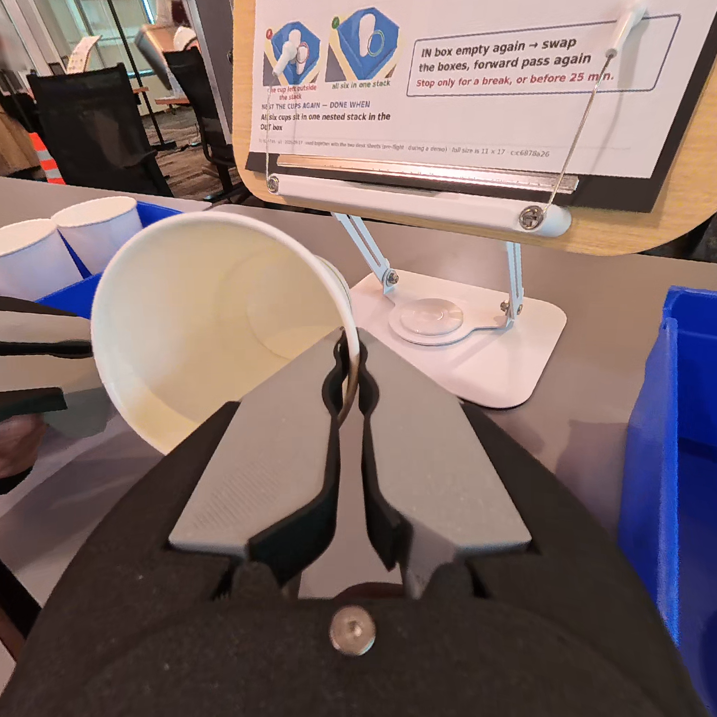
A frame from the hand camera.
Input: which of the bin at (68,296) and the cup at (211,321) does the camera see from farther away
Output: bin
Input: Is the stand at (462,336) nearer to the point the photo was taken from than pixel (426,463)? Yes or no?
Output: No.
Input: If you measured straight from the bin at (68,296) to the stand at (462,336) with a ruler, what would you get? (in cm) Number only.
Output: 33.5
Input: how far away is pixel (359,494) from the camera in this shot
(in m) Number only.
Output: 0.252
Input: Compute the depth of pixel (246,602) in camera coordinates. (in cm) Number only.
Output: 5.1
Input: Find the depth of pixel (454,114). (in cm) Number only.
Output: 22.6
